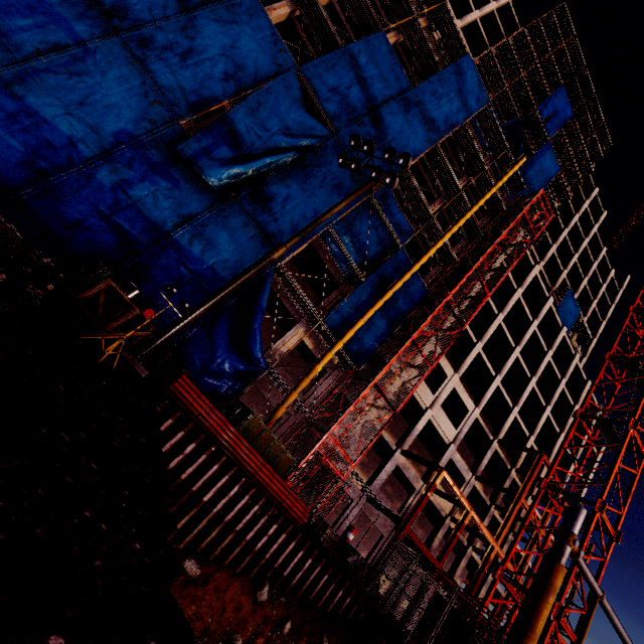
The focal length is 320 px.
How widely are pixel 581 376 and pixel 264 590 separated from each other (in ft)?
138

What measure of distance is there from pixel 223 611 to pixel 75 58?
68.9ft

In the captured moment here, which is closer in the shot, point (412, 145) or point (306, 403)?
point (306, 403)

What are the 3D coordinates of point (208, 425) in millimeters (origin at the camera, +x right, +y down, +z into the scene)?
(-3488, 3178, 9922)

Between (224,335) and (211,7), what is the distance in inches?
646

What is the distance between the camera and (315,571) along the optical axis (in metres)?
11.3

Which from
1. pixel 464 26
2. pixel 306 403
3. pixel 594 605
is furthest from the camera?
pixel 464 26

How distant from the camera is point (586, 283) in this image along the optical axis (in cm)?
4619

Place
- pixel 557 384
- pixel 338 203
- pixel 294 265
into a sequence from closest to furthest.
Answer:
pixel 338 203, pixel 294 265, pixel 557 384

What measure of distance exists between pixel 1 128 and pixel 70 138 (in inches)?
83.4

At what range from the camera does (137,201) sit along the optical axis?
14320 millimetres

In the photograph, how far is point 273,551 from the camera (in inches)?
419

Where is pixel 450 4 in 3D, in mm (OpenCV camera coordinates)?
(14630, -36202, 36719)

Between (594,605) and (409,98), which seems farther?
(409,98)

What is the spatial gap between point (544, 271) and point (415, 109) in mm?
34057

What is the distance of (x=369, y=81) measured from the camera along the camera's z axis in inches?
818

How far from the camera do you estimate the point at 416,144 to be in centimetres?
2255

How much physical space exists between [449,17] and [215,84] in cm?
2128

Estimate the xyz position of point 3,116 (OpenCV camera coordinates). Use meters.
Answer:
(-12.13, -7.84, 12.27)

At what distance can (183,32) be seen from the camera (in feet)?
50.6

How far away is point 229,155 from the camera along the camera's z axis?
16.0 m

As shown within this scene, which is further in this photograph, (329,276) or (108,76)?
(329,276)

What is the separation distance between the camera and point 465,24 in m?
35.2
